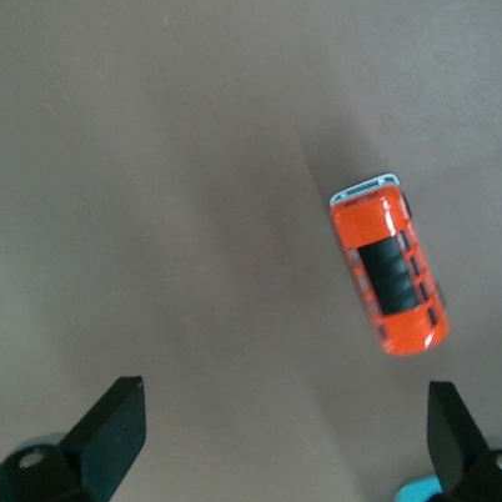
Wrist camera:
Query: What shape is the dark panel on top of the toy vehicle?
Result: It is roughly rectangular.
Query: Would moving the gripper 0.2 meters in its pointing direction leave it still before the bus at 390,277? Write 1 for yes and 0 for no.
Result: 0
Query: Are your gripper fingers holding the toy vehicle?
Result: No, they aren't.
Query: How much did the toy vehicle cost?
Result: I can't tell from the photo.
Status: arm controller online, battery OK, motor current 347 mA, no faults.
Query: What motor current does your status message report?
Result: The reported motor current is 347 mA.
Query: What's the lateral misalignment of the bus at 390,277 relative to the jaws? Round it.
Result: Should be 0.06 meters to the right.
